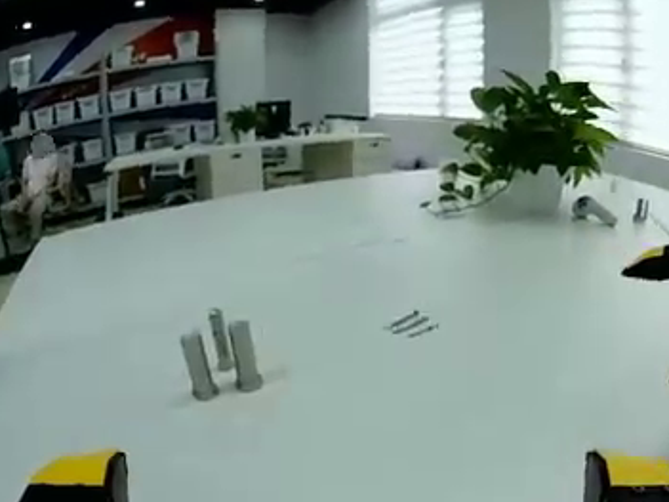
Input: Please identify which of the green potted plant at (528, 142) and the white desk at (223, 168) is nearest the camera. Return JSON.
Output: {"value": "green potted plant"}
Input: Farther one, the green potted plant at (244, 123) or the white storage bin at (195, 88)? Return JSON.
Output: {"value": "white storage bin"}
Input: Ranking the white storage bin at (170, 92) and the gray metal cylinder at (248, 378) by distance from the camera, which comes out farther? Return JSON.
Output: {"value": "white storage bin"}
